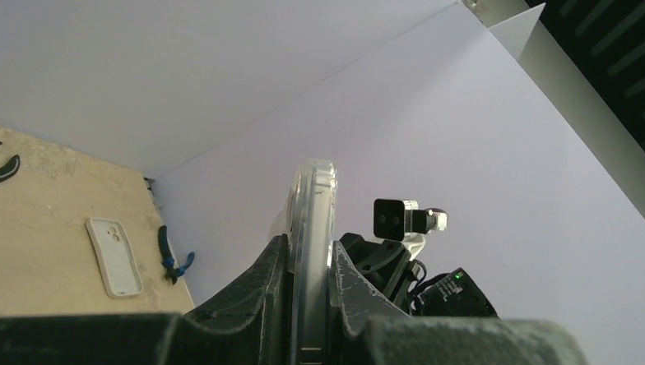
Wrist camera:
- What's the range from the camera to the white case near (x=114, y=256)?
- That's 640 millimeters.
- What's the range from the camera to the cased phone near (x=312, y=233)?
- That's 112 millimeters.
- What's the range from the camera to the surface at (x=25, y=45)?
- That's 487 millimeters.
